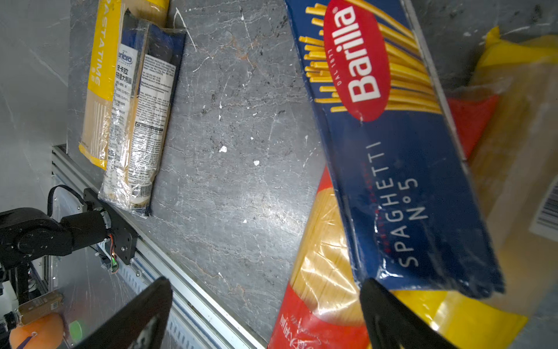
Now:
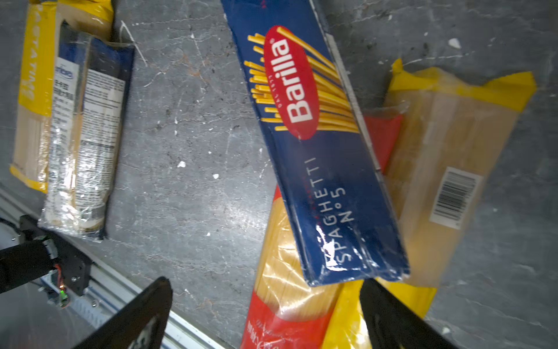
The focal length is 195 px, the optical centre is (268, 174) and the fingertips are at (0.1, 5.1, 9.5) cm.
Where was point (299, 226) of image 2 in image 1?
[352, 220]
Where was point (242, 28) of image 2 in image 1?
[299, 2]
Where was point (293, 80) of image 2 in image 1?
[358, 52]
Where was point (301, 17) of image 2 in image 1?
out of view
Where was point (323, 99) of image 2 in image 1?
[396, 74]
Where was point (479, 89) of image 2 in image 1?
out of view
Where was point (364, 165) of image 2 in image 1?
[446, 153]
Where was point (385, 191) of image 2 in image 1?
[473, 186]
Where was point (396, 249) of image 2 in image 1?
[487, 260]
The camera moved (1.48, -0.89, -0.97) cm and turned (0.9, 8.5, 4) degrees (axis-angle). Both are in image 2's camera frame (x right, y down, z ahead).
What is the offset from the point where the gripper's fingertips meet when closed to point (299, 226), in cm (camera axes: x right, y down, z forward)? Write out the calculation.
In image 1: (352, 220)
Lens distortion: small
With the camera's turn undone = (352, 220) rotated by (-0.9, -8.5, -4) degrees = (323, 216)
Disparity in x = 323 − 299 = 24 px
Pixels from centre = 323 − 268 = 55 px
Depth = (focal length × move right − pixels from centre × move ahead) ÷ disparity = (195 × 1.48 − 55 × (-0.97)) ÷ 24 = (288.6 − (-53.35)) ÷ 24 = 341.95 ÷ 24 = 14.2 cm
Right of the camera ≈ 2.2 cm
Down from the camera ≈ 3.5 cm
Offset = (right, down, depth) − fingertips = (2.2, 3.5, 14.2) − (0.1, 5.1, 9.5) = (2.1, -1.6, 4.7) cm
If I closed now, would that point be between the fingertips? no
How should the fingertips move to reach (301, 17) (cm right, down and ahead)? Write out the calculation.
In image 1: out of view, so can't triangulate
Estimated depth ≈ 13.8 cm
Right of the camera ≈ 2.3 cm
Down from the camera ≈ -10.3 cm
Offset = (right, down, depth) − fingertips = (2.3, -10.3, 13.8) − (0.1, 5.1, 9.5) = (2.2, -15.4, 4.3) cm
If I closed now, would that point be between the fingertips? no
